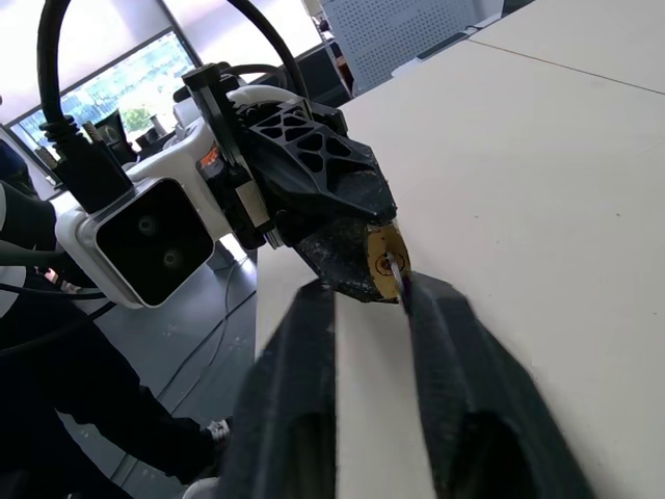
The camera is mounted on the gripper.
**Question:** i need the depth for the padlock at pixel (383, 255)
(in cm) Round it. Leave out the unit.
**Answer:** 11

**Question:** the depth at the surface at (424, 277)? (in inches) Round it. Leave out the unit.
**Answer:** 4

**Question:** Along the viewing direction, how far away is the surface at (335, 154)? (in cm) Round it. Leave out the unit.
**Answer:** 12

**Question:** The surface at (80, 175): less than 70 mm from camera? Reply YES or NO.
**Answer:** NO.

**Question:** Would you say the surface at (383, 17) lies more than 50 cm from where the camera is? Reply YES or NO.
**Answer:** YES.

